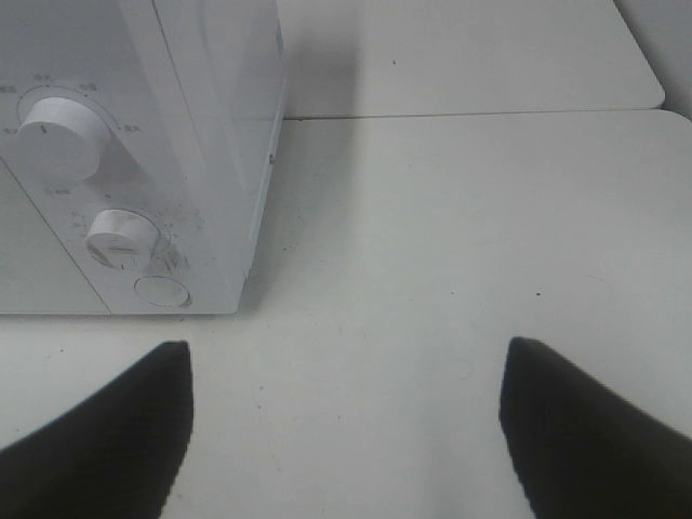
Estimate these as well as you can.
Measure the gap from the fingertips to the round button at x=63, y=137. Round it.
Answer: 20cm.
